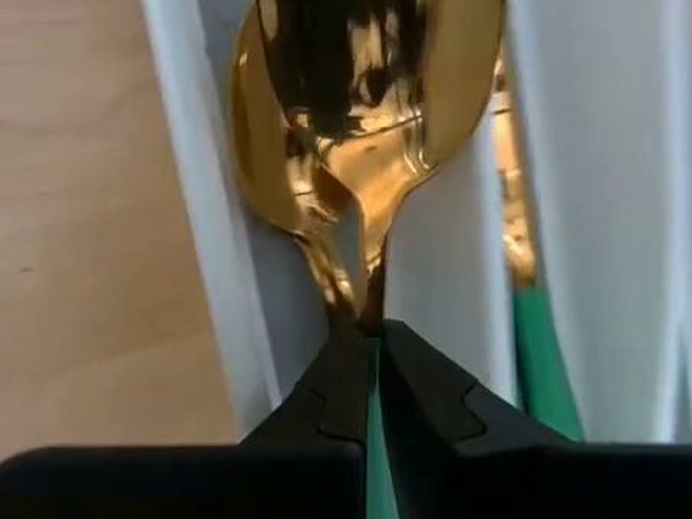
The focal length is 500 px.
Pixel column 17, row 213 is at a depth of 10.3cm.
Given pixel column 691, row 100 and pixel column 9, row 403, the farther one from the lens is pixel column 691, row 100.
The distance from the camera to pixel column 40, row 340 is 10.6cm.
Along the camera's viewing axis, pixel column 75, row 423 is 10.9cm out.
